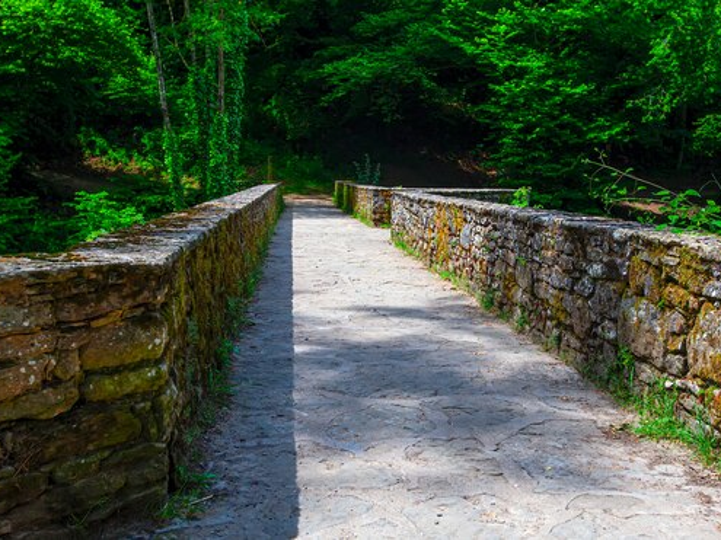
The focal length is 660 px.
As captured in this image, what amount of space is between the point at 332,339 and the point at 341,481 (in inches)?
104

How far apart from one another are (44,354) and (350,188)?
1914 cm

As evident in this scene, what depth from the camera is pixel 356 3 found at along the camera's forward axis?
32.7m

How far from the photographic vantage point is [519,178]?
993 inches

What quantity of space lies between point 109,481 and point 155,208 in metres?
20.0

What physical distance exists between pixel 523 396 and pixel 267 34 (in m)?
34.1

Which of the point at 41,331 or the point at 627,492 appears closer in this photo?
the point at 41,331

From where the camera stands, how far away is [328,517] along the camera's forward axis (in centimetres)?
273

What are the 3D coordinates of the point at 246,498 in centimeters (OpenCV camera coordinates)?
(-50, 101, 291)

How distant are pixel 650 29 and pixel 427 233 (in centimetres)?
1767

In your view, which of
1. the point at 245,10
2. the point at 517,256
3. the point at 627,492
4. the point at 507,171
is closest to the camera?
the point at 627,492

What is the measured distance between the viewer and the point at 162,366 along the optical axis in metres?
2.77

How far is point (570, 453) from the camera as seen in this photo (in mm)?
3382

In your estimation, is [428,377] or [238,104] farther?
[238,104]

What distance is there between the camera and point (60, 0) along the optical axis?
18.2 m

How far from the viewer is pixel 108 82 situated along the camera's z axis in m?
22.3

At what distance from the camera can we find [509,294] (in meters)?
6.39

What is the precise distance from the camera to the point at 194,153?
22.6 meters

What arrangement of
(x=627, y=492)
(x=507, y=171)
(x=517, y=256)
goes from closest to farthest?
(x=627, y=492)
(x=517, y=256)
(x=507, y=171)

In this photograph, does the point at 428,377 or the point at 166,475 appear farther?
the point at 428,377

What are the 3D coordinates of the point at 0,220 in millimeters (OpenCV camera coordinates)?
(-7316, -1008, 13528)

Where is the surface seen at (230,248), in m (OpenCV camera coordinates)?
(-1.21, -0.20, 6.18)

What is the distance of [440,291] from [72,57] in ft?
53.2
